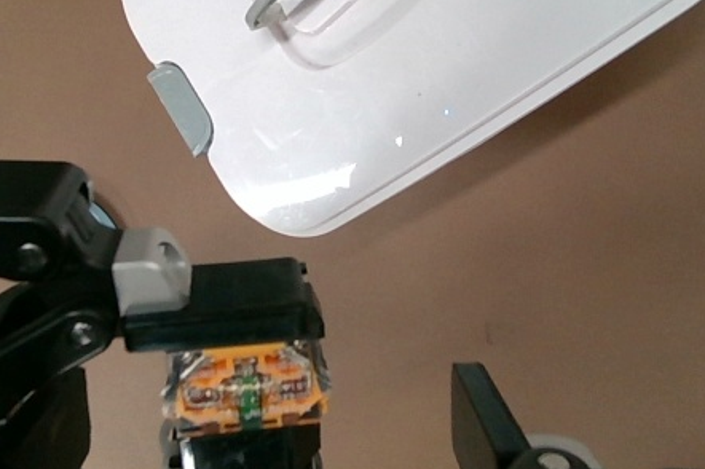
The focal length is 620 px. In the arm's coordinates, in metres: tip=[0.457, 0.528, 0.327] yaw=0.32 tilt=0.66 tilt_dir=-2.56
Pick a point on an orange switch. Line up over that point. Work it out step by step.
Orange switch: pixel (251, 383)
Going straight down, the gripper lands at: (577, 129)
Offset right in the picture ≈ -0.036 m
Offset up in the picture ≈ -0.038 m
Picture right, in the arm's axes = (cos(yaw), sin(yaw)) = (cos(0.32), sin(0.32)) = (0.949, 0.315)
Picture up, in the arm's axes = (-sin(yaw), cos(yaw)) = (-0.315, 0.949)
Move = offset right * picture right + offset up * picture up = -0.036 * (0.949, 0.315) + (-0.038) * (-0.315, 0.949) = (-0.022, -0.047) m
Target = tip + move = (0.457, 0.528) + (-0.022, -0.047) = (0.435, 0.481) m
Distance to move = sqrt((-0.022)^2 + (-0.047)^2) = 0.052 m
Lined up already (within 0.02 m)? 0.052 >= 0.02, so no
